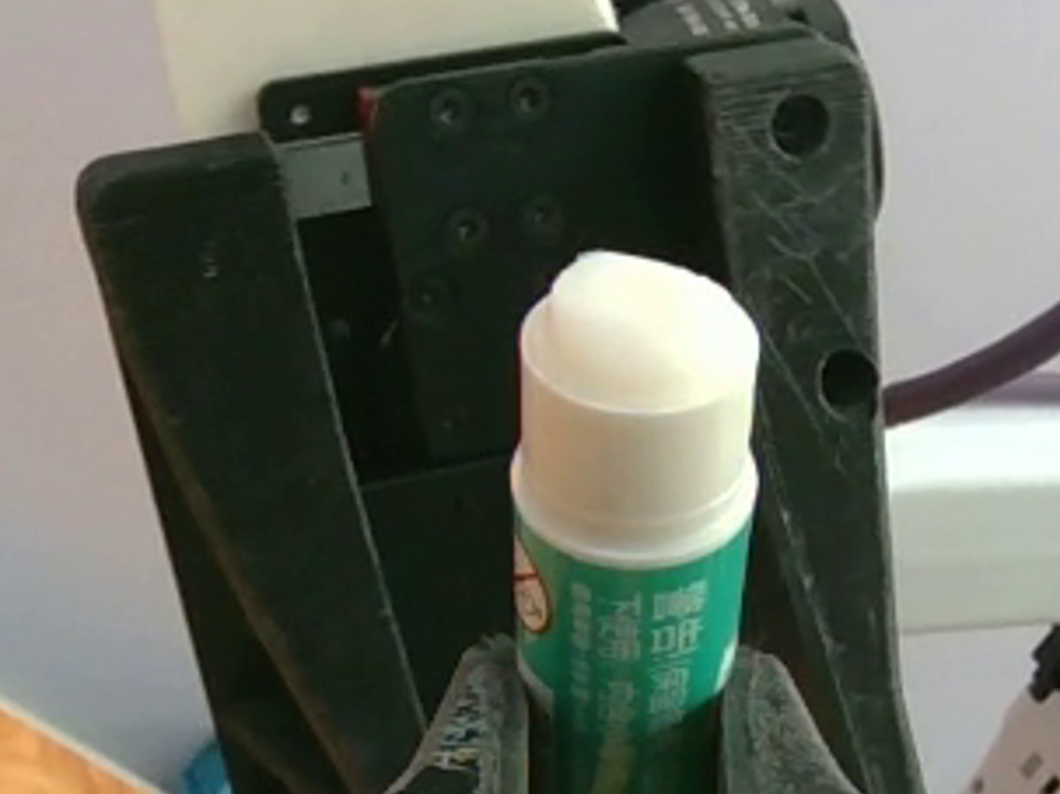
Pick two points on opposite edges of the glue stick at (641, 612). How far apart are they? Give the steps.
Actual size ≈ 1.9 cm
Opposite edges: (515, 609), (739, 615)
Size in pixels = √((739 − 515)² + (615 − 609)²) = 224 px
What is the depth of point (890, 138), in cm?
72.0
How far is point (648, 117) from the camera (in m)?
0.190
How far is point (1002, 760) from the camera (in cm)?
48.1
